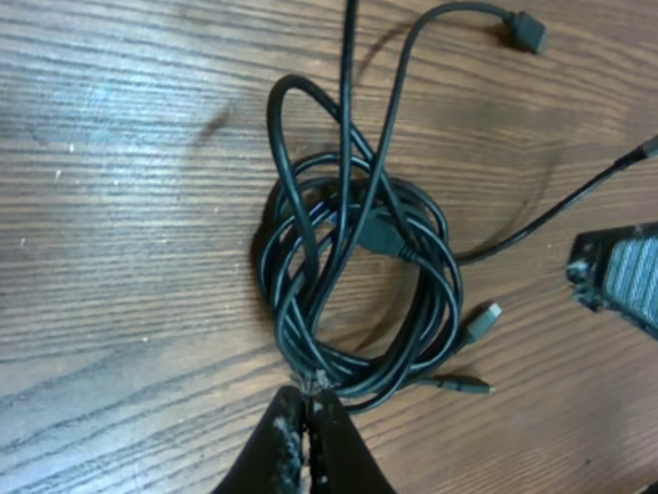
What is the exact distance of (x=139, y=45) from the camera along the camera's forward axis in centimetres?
18.2

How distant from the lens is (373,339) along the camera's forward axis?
256 millimetres

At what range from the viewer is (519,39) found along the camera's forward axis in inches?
11.06

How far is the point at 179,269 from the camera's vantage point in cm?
20.0

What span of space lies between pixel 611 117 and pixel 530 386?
0.647 ft

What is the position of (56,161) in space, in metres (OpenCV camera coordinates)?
(-0.100, -0.031, 0.172)

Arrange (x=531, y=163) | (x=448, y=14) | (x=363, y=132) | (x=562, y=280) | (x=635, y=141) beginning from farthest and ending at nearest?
(x=635, y=141)
(x=562, y=280)
(x=531, y=163)
(x=448, y=14)
(x=363, y=132)

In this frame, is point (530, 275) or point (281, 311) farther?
point (530, 275)

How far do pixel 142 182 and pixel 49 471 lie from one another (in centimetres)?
11.8

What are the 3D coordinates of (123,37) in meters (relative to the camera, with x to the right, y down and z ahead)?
(-0.078, -0.080, 0.179)

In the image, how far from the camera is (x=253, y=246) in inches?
8.49

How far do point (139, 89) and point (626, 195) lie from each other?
346 millimetres

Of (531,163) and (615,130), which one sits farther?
(615,130)

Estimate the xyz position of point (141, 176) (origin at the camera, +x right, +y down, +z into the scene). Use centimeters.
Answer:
(-7.5, -2.8, 18.8)

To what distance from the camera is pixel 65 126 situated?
0.566 ft

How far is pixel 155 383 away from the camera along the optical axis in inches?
7.87

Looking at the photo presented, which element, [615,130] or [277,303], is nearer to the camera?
[277,303]

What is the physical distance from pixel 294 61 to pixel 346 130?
0.128 ft

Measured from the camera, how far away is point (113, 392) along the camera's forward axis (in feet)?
0.628

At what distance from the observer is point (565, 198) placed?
0.326 metres

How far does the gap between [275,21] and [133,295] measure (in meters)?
0.132

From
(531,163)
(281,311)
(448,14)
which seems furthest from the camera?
(531,163)

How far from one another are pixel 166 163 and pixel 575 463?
365mm
